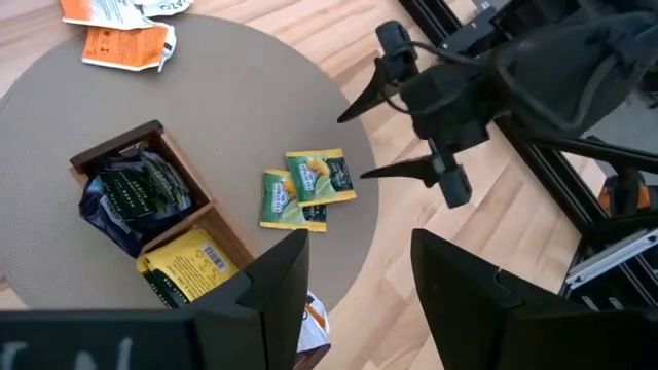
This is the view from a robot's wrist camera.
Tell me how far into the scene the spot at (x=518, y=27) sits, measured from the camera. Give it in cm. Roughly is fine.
Estimated at 46 cm.
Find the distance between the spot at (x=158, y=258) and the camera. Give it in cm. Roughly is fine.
Roughly 26 cm from the viewpoint.
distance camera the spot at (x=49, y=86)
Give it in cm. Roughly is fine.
Roughly 30 cm from the viewpoint.
